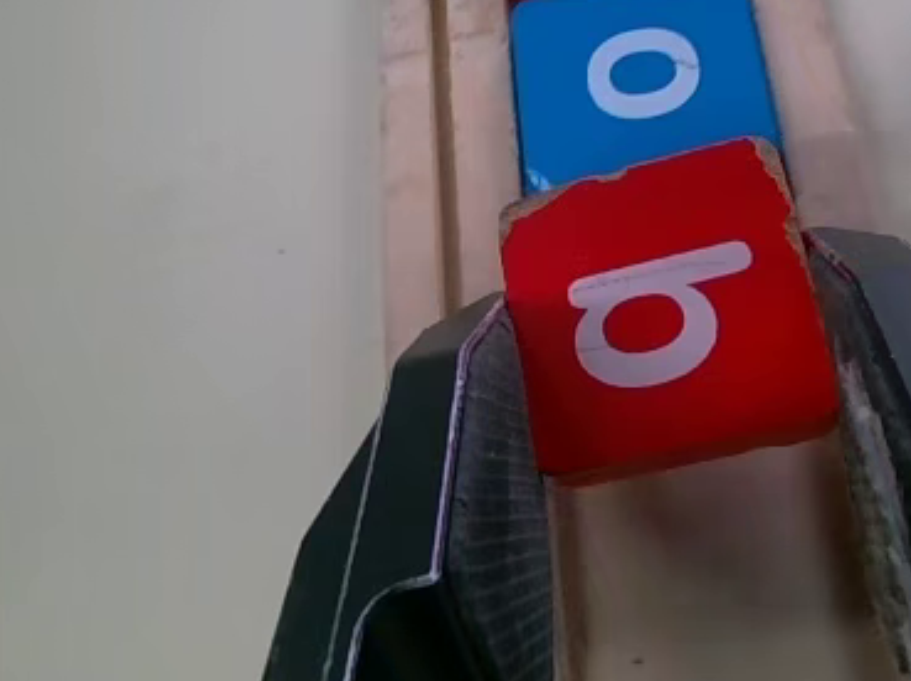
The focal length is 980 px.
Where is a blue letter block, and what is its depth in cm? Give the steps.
Pixel: (640, 70)
Opposite edges: (516, 97), (762, 52)
Apparent span = √((762 - 516)² + (97 - 52)²) = 250 px
True span ≈ 3.0 cm
Distance from the camera = focal length · true span / apparent span = 980 · 3.0 / 250 = 11.8 cm
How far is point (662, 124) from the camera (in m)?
0.116
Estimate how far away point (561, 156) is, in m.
0.116
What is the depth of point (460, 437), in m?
0.073
